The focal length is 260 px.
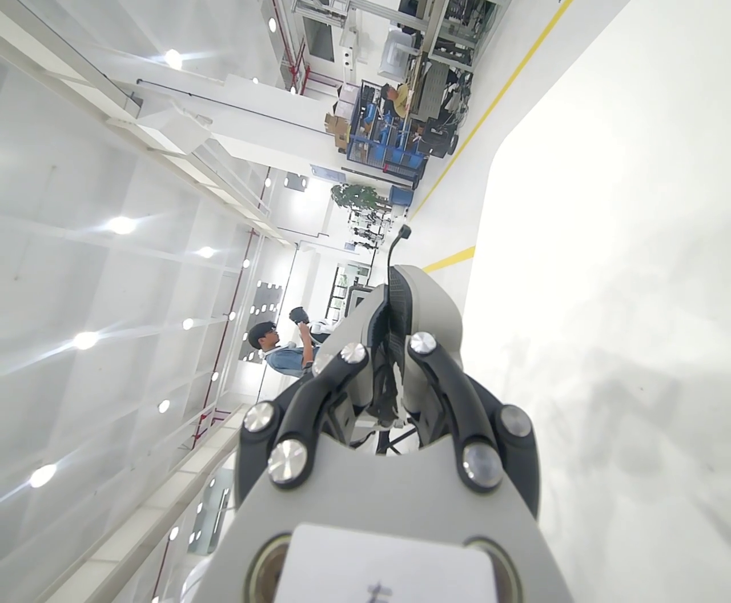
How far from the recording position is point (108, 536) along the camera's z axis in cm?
402.6

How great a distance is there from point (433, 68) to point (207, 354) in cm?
709.9

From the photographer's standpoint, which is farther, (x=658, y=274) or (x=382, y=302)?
(x=658, y=274)

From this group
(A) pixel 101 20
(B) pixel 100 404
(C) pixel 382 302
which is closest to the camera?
(C) pixel 382 302

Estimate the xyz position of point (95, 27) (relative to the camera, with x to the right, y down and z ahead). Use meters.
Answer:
(-3.642, -3.184, 3.103)

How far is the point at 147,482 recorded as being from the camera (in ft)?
15.599

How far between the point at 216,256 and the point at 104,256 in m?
2.145

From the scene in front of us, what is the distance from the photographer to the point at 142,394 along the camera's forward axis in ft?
14.409

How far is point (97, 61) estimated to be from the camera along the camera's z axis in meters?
3.285

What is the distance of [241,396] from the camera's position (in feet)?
21.456

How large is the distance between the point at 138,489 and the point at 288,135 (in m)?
6.868

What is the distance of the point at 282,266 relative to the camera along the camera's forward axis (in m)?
6.821

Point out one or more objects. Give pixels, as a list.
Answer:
- thin black plastic zip tie (405, 232)

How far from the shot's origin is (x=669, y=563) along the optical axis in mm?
141

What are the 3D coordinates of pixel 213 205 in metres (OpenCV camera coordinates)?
(-3.662, -1.605, 5.336)

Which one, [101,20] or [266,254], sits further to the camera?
[266,254]

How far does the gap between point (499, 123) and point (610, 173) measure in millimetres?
2434

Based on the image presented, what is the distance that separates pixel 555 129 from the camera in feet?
1.134
